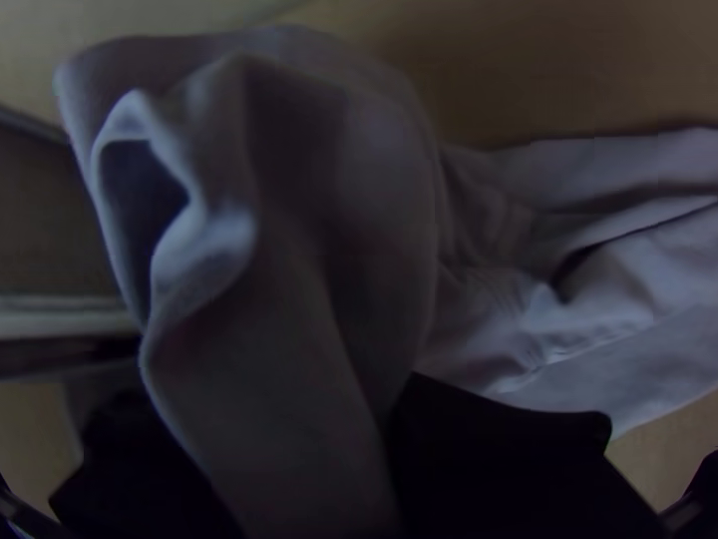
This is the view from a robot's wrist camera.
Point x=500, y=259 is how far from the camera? approx. 163mm
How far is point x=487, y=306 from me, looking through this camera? approx. 162mm
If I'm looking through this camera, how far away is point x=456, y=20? approx. 209mm
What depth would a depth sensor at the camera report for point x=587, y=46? approx. 181mm
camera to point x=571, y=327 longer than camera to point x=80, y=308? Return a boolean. false
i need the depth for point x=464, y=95 approx. 204mm
